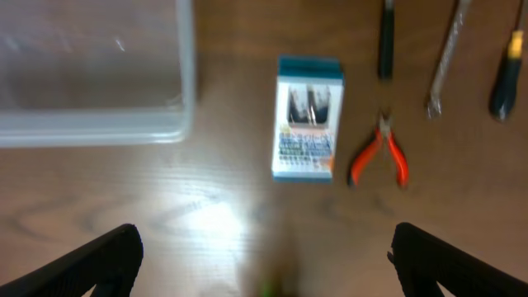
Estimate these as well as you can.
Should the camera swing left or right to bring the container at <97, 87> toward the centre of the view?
left

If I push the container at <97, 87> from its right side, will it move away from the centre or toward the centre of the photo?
away from the centre

